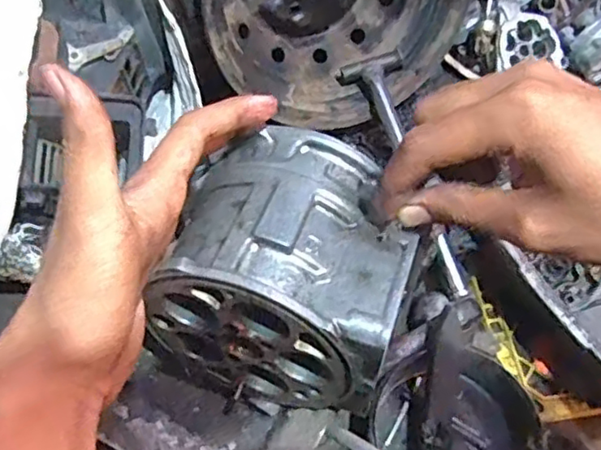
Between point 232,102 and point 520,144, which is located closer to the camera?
point 520,144

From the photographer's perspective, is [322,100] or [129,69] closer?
[129,69]

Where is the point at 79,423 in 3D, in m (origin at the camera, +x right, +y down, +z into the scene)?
(-0.084, 0.076, 0.238)

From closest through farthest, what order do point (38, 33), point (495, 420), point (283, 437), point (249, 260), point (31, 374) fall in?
1. point (31, 374)
2. point (249, 260)
3. point (283, 437)
4. point (38, 33)
5. point (495, 420)

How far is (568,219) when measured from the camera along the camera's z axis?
0.25 meters

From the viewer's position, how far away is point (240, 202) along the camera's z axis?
11.98 inches

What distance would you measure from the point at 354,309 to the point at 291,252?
0.04 metres

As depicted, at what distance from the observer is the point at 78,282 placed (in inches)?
8.76

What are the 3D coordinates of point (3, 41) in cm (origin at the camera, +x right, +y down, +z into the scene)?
(-30.8, -19.1, 64.5)

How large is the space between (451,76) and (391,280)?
71.9 centimetres

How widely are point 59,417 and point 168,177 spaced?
0.11 meters

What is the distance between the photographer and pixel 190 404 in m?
0.37

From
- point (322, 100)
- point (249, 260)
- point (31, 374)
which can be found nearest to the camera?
point (31, 374)

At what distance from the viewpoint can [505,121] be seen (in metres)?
0.24

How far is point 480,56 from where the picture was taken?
90.3 centimetres

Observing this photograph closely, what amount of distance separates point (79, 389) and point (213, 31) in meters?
0.57

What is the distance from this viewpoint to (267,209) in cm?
29.5

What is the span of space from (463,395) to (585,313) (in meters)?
0.20

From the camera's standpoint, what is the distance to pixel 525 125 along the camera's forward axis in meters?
0.24

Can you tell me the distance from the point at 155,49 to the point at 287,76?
0.589 ft

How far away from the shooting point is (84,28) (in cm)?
72.7

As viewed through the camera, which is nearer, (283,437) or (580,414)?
(283,437)

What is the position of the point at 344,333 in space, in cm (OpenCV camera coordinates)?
(2.0, 4.8, 27.5)
